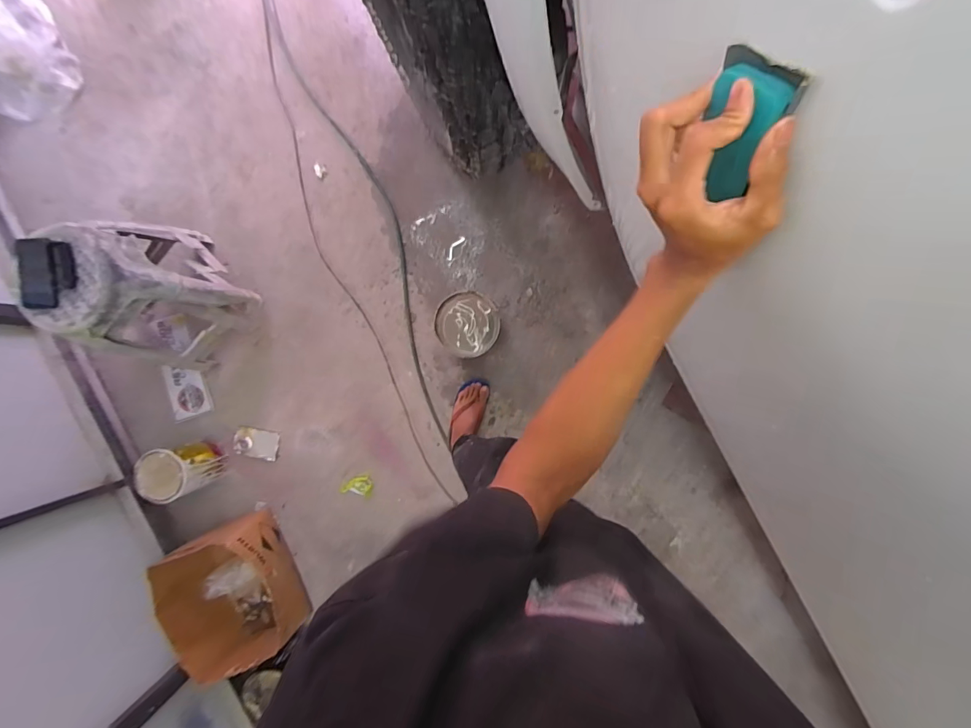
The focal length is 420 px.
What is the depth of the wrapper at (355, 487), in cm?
152.9
